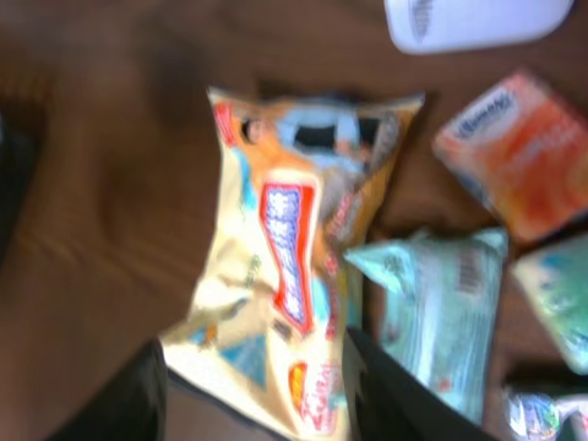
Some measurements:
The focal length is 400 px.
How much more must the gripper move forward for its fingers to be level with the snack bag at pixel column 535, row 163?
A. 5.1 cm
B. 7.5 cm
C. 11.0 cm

C

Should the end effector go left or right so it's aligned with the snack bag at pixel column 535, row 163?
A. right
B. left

A

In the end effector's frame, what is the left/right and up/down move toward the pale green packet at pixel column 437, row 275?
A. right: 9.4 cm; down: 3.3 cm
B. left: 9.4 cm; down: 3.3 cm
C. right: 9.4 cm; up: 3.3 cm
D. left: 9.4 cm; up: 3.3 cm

A

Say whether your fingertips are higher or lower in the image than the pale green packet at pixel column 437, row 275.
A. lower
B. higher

A

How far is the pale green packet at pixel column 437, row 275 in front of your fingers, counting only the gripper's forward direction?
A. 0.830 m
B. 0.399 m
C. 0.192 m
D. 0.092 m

D

